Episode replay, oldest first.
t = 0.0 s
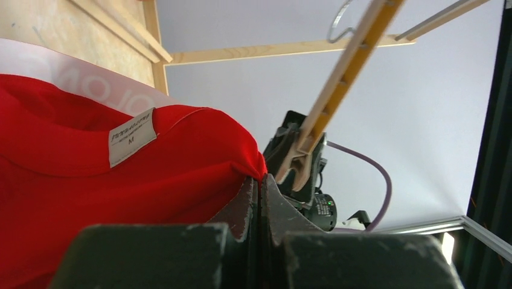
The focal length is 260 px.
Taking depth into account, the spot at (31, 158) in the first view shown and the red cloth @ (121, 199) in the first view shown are 0.07 m apart.
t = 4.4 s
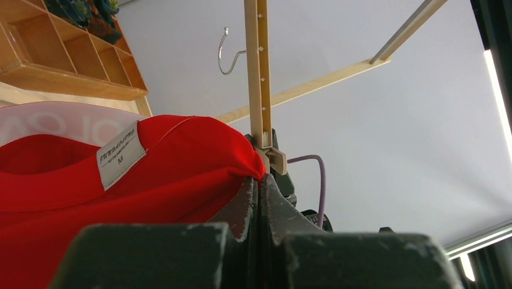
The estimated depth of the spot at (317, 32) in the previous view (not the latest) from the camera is 0.69 m.
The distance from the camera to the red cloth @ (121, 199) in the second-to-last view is 0.15 m.
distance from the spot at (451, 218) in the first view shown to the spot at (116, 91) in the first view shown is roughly 1.13 m
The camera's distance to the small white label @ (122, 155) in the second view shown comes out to 0.16 m.
